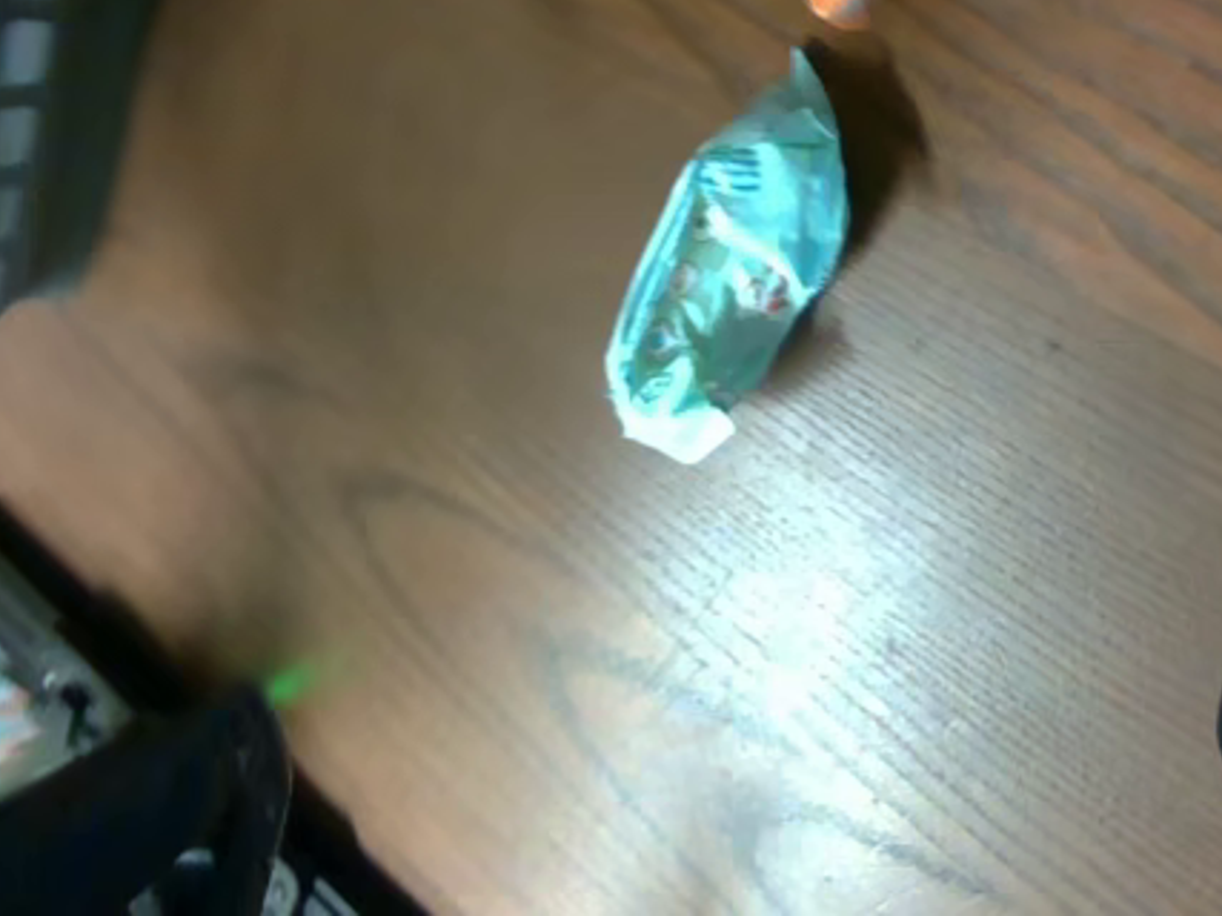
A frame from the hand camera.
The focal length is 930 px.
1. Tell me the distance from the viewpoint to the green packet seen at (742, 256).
Somewhere near 26.1 centimeters.
